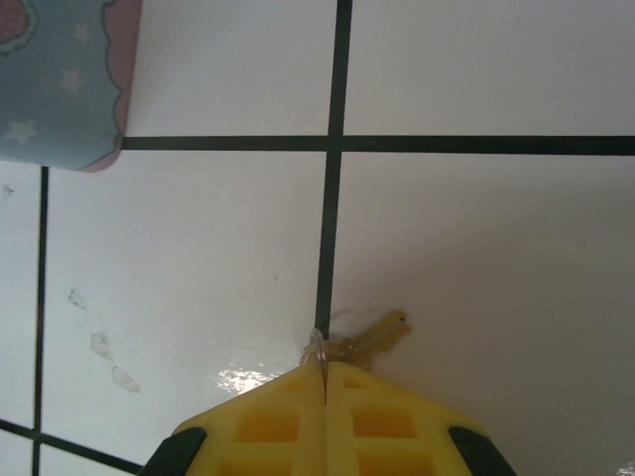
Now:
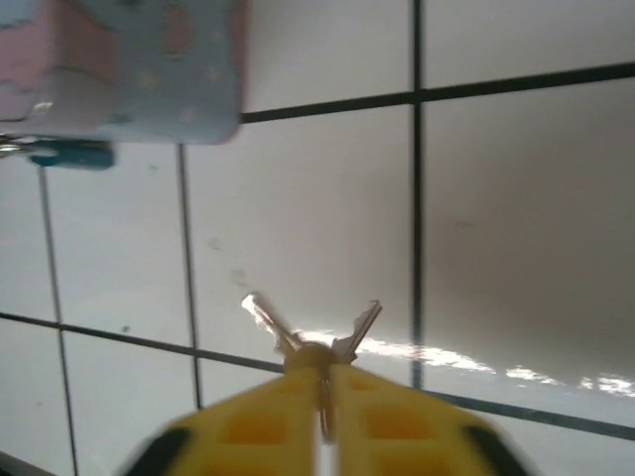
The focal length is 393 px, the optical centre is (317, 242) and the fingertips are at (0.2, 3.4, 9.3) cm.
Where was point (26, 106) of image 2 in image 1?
out of view
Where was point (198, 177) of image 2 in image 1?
[63, 209]
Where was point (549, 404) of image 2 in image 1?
out of view
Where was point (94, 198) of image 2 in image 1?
out of view
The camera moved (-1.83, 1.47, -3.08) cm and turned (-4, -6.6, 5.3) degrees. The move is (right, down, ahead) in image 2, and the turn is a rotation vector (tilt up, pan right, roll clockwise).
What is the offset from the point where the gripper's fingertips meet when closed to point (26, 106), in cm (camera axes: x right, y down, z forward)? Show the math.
In image 1: out of view, so can't triangulate
Estimated depth ≈ 9.0 cm
Right of the camera = (x − centre x) × depth ÷ focal length = (26 − 317) × 9.0 ÷ 393 = -6.7 cm
Down from the camera = (y − centre y) × depth ÷ focal length = (106 − 242) × 9.0 ÷ 393 = -3.1 cm
From the fingertips = (right, down, depth) − fingertips = (-6.7, -3.1, 9.0) − (0.2, 3.4, 9.3) = (-6.9, -6.5, -0.3) cm
Between the fingers? no
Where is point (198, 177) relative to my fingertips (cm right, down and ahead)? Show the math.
In image 1: (63, 209)
Lens distortion: small
Without the rotation = (63, 209) rotated by (4, 6.6, -5.3) degrees = (119, 205)
Shift in x = 119 − 198 = -79 px
Pixels from centre = 119 − 317 = -198 px
Depth = (focal length × move right − pixels from centre × move ahead) ÷ shift = (393 × (-1.83) − (-198) × (-3.08)) ÷ (-79) = (-719.19 − 609.84) ÷ (-79) = -1329.03 ÷ (-79) = 16.8 cm
Right of the camera = (x − centre x) × depth ÷ focal length = (198 − 317) × 16.8 ÷ 393 = -5.1 cm
Down from the camera = (y − centre y) × depth ÷ focal length = (177 − 242) × 16.8 ÷ 393 = -2.8 cm
From the fingertips = (right, down, depth) − fingertips = (-5.1, -2.8, 16.8) − (0.2, 3.4, 9.3) = (-5.3, -6.2, 7.5) cm
Between the fingers? no
